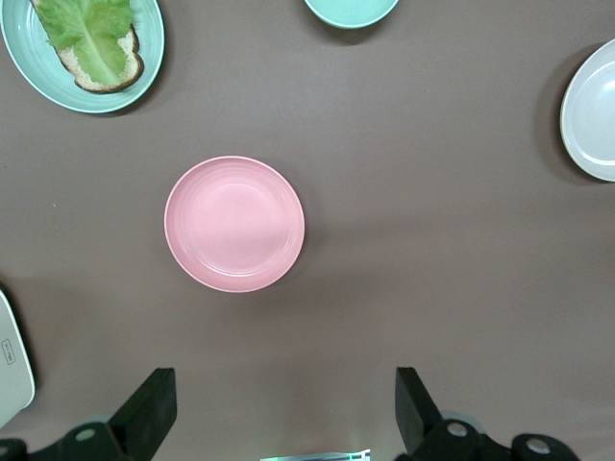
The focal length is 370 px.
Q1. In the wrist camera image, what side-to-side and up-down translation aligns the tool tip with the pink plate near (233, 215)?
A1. Move the gripper 0.102 m to the left and 0.056 m up.

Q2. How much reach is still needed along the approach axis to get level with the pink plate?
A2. 0.384 m or so.

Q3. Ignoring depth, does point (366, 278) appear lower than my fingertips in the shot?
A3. No.

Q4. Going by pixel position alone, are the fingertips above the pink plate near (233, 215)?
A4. No.

